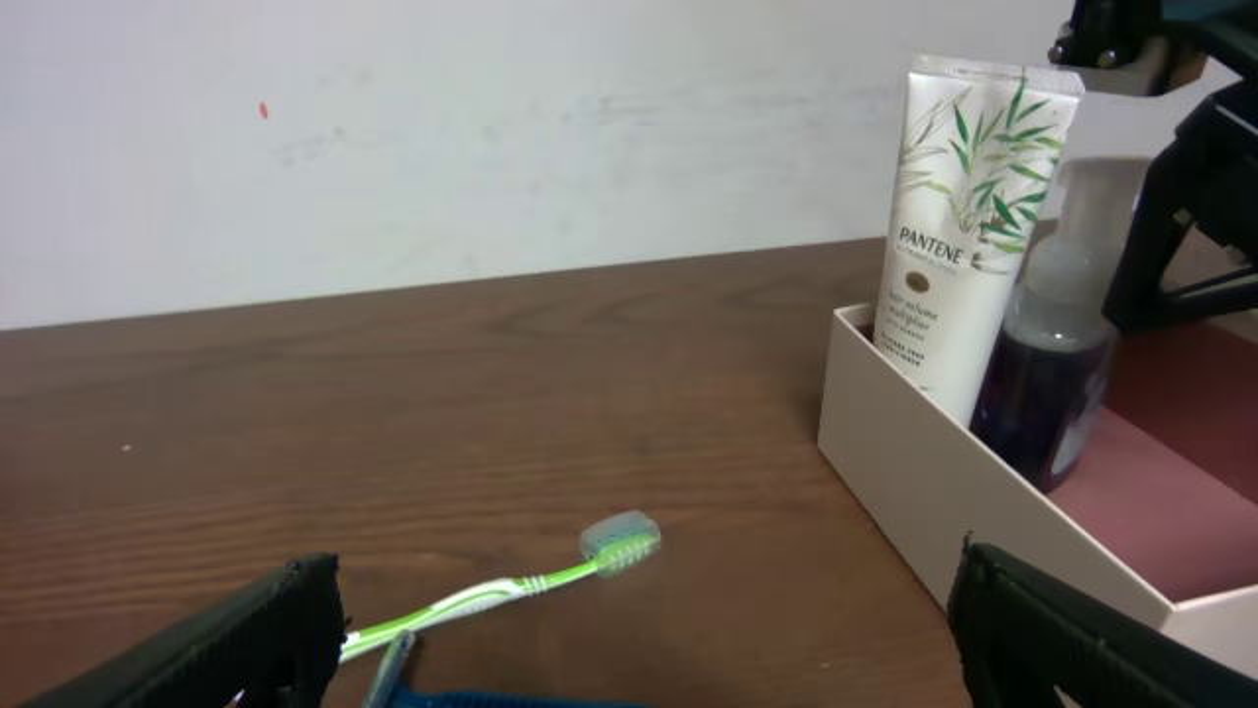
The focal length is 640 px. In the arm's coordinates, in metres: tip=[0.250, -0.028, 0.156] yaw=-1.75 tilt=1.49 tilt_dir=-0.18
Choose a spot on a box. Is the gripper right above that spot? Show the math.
Box: at (1143, 531)
Going straight down, the gripper lands: below the image
Gap right in the image ≈ 0.248 m
Gap up in the image ≈ 0.162 m
Image right, in the arm's axes = (cos(yaw), sin(yaw)) = (cos(-1.75), sin(-1.75)) = (-0.178, -0.984)
Image up, in the arm's axes = (-sin(yaw), cos(yaw)) = (0.984, -0.178)
Move = gap right × image right + gap up × image up = 0.248 × (-0.178, -0.984) + 0.162 × (0.984, -0.178) = (0.115, -0.273) m
New position = tip + move = (0.250, -0.028) + (0.115, -0.273) = (0.365, -0.301) m
Length of the move = √(0.115² + (-0.273)²) = 0.296 m
Lined up (within 0.02 m)? 0.296 ≥ 0.02, so no
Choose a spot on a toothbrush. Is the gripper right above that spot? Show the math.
Toothbrush: at (622, 539)
Going straight down, the gripper lands: below the image
Gap right in the image ≈ -0.010 m
Gap up in the image ≈ 0.163 m
Image right, in the arm's axes = (cos(yaw), sin(yaw)) = (cos(-1.75), sin(-1.75)) = (-0.178, -0.984)
Image up, in the arm's axes = (-sin(yaw), cos(yaw)) = (0.984, -0.178)
Move = gap right × image right + gap up × image up = -0.010 × (-0.178, -0.984) + 0.163 × (0.984, -0.178) = (0.162, -0.019) m
New position = tip + move = (0.250, -0.028) + (0.162, -0.019) = (0.412, -0.047) m
Length of the move = √(0.162² + (-0.019)²) = 0.163 m
Lined up (within 0.02 m)? 0.163 ≥ 0.02, so no
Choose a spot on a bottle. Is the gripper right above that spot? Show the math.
Bottle: at (1042, 392)
Going straight down, the gripper lands: below the image
Gap right in the image ≈ 0.190 m
Gap up in the image ≈ 0.185 m
Image right, in the arm's axes = (cos(yaw), sin(yaw)) = (cos(-1.75), sin(-1.75)) = (-0.178, -0.984)
Image up, in the arm's axes = (-sin(yaw), cos(yaw)) = (0.984, -0.178)
Move = gap right × image right + gap up × image up = 0.190 × (-0.178, -0.984) + 0.185 × (0.984, -0.178) = (0.148, -0.220) m
New position = tip + move = (0.250, -0.028) + (0.148, -0.220) = (0.398, -0.248) m
Length of the move = √(0.148² + (-0.220)²) = 0.265 m
Lined up (within 0.02 m)? 0.265 ≥ 0.02, so no
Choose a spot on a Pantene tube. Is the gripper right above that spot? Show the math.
Pantene tube: at (989, 111)
Going straight down, the gripper lands: below the image
Gap right in the image ≈ 0.135 m
Gap up in the image ≈ 0.188 m
Image right, in the arm's axes = (cos(yaw), sin(yaw)) = (cos(-1.75), sin(-1.75)) = (-0.178, -0.984)
Image up, in the arm's axes = (-sin(yaw), cos(yaw)) = (0.984, -0.178)
Move = gap right × image right + gap up × image up = 0.135 × (-0.178, -0.984) + 0.188 × (0.984, -0.178) = (0.161, -0.166) m
New position = tip + move = (0.250, -0.028) + (0.161, -0.166) = (0.411, -0.194) m
Length of the move = √(0.161² + (-0.166)²) = 0.231 m
Lined up (within 0.02 m)? 0.231 ≥ 0.02, so no
